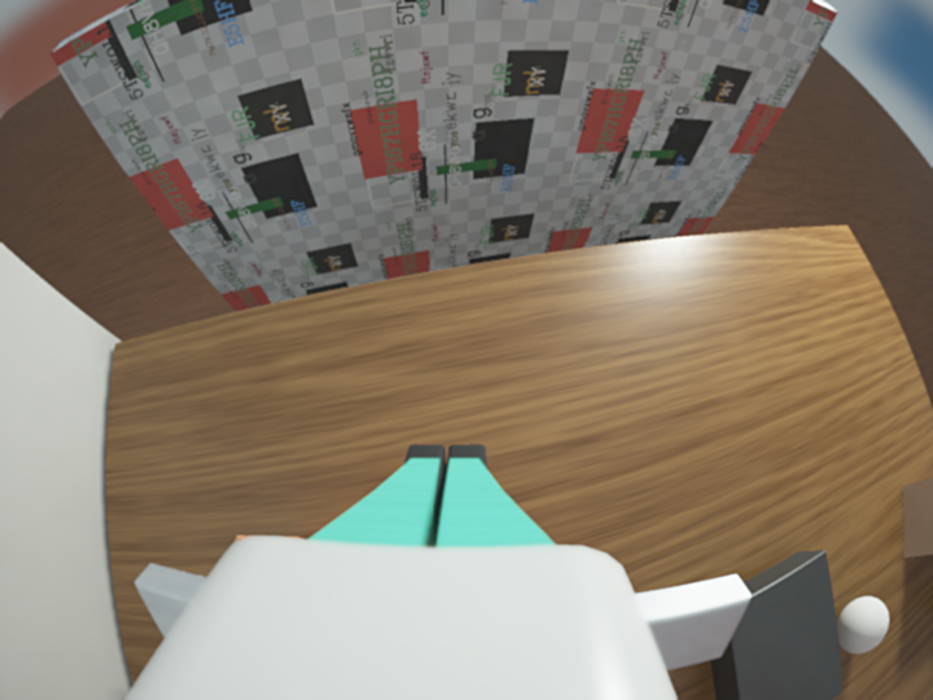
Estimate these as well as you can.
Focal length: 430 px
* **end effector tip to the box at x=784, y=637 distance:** 25 centimetres
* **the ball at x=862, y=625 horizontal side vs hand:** right
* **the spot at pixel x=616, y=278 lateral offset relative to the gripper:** right by 11 centimetres
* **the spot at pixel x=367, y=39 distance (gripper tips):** 33 centimetres
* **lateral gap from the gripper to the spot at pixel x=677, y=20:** right by 20 centimetres
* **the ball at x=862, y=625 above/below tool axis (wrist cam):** down by 17 centimetres
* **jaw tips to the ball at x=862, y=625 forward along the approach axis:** 2 centimetres
